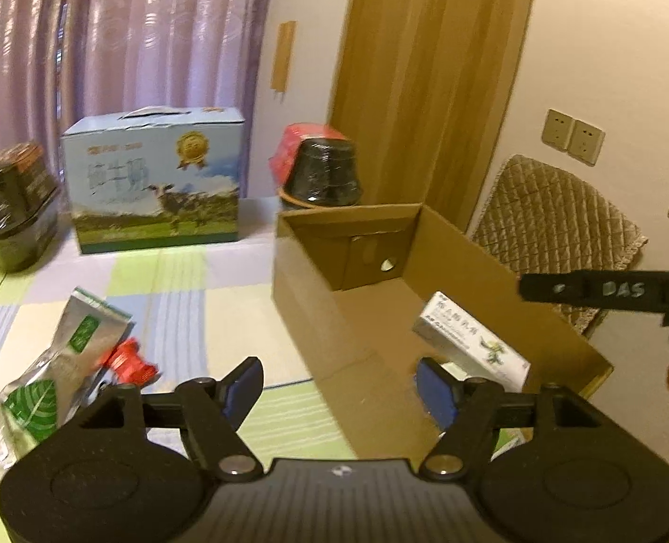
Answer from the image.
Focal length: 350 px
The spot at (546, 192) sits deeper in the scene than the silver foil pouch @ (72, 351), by 42 cm.
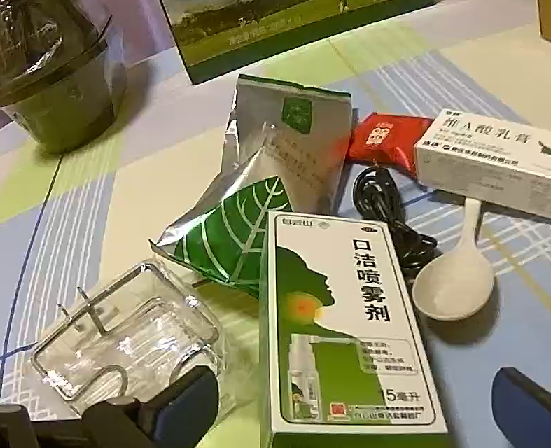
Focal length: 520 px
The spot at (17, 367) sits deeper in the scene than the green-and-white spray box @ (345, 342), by 11 cm.
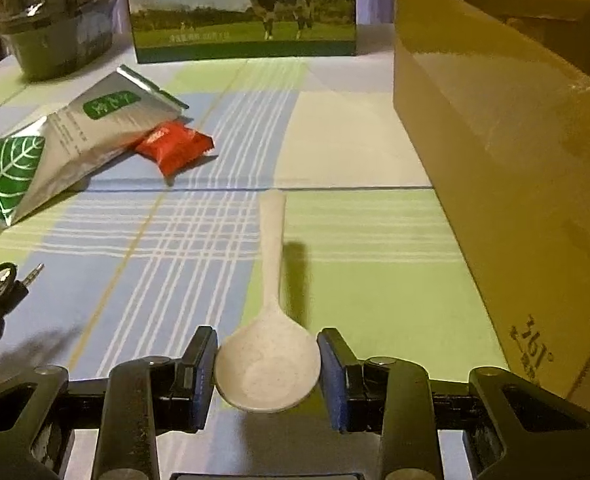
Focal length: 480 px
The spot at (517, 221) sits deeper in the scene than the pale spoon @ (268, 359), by 5 cm.
